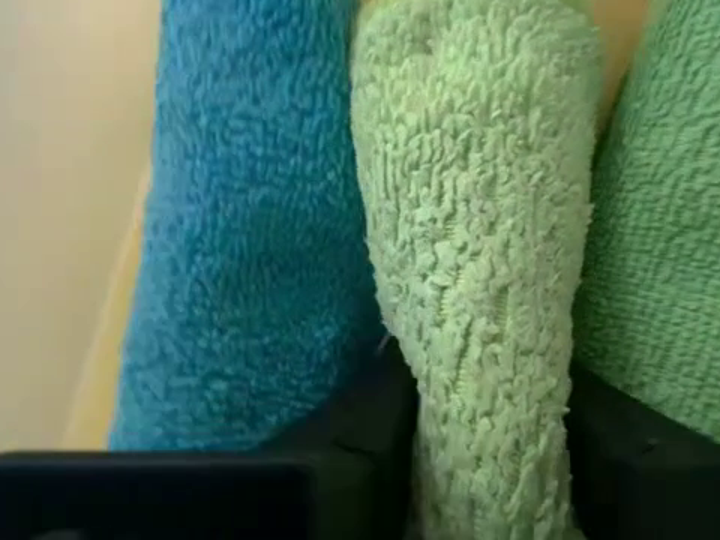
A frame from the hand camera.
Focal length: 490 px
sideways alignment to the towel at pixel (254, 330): 43mm to the left
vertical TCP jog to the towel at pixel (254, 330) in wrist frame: 14mm up
